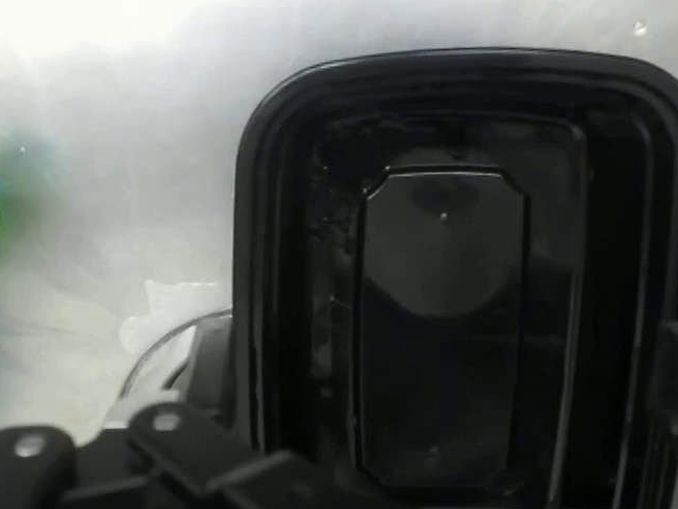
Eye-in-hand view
1. What's the distance from my viewpoint to pixel (179, 407)?
0.117 m
2. For this image, determine the depth of pixel (667, 19).
0.276 m
3. Compute the depth of pixel (31, 377) in camera coordinates.
0.306 m
4. In this picture, how far from the camera is pixel (109, 110)?
0.277 m
5. Tell me the distance from the camera to pixel (225, 160).
0.284 m
